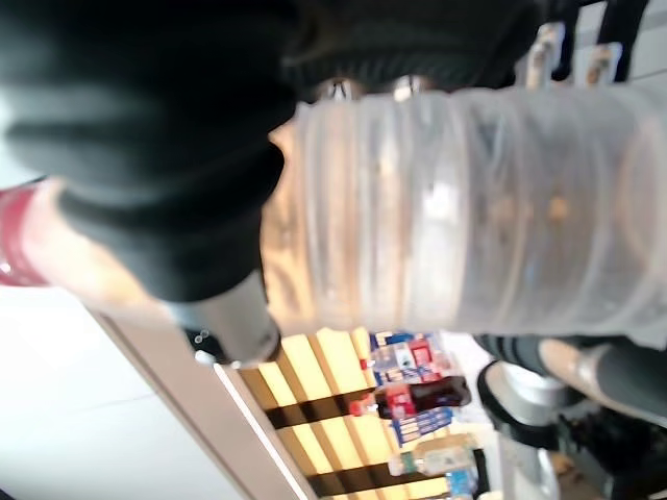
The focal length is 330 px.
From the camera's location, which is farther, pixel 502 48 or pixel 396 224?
pixel 396 224

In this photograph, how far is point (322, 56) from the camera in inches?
2.47

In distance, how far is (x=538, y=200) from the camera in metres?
0.081

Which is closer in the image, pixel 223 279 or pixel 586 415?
pixel 223 279

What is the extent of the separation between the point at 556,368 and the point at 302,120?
237mm

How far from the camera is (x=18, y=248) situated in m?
0.117

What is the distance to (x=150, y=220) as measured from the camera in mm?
63

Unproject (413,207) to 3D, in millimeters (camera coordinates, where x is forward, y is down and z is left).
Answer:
(89, -16, -26)

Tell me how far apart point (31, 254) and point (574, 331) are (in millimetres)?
184

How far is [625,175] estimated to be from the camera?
0.265 ft

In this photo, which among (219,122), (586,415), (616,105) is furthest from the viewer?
(586,415)

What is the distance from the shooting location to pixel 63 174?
6.1cm

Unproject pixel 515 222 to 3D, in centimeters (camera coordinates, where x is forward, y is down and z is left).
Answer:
(8.4, -1.1, -5.0)

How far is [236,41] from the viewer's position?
0.050 m

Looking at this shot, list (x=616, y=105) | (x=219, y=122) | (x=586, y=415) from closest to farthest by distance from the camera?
1. (x=219, y=122)
2. (x=616, y=105)
3. (x=586, y=415)

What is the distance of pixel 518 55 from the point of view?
80 mm

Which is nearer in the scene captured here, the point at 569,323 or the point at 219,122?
the point at 219,122

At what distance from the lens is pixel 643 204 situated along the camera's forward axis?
80mm

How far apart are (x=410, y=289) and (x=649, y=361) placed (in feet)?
0.553

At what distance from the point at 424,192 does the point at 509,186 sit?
19mm

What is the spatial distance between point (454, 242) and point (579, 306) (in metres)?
0.042

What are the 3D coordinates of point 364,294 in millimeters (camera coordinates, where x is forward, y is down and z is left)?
(103, 9, -14)

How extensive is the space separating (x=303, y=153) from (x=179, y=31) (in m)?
0.045
